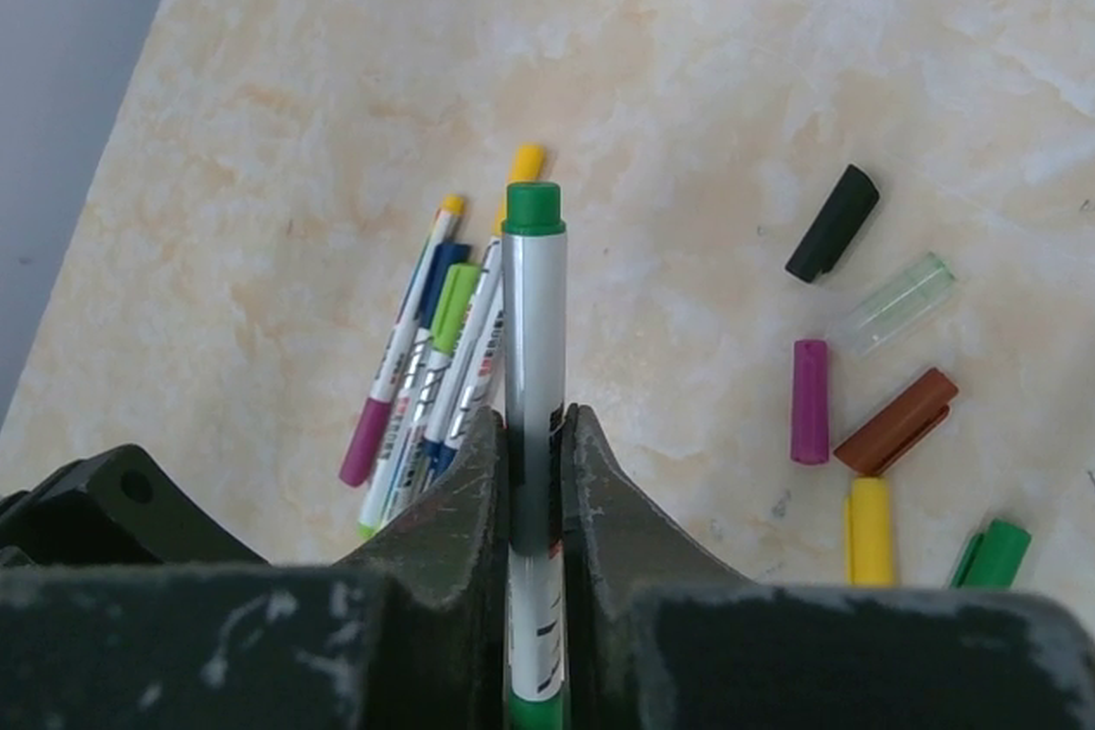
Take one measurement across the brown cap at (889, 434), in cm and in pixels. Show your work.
Physical span ≈ 4.0 cm
Edge pixels: (851, 467), (951, 382)
Span in the image = √((951 - 851)² + (467 - 382)²) = 131 px
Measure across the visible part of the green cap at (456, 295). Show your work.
Physical span ≈ 3.9 cm
Edge pixels: (438, 349), (466, 266)
Span in the image = √((466 - 438)² + (349 - 266)²) = 88 px
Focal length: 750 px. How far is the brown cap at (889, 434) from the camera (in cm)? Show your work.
Distance = focal length × physical span / span in the image = 750 × 4.0 / 131 = 22.9 cm
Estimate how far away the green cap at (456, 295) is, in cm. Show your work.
Distance = focal length × physical span / span in the image = 750 × 3.9 / 88 = 33.2 cm
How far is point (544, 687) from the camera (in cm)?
13.8
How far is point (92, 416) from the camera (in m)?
0.471
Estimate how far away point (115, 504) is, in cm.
14.7
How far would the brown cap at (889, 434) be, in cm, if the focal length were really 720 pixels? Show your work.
Distance = focal length × physical span / span in the image = 720 × 4.0 / 131 = 22.0 cm
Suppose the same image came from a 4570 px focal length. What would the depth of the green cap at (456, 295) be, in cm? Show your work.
Distance = focal length × physical span / span in the image = 4570 × 3.9 / 88 = 202.5 cm
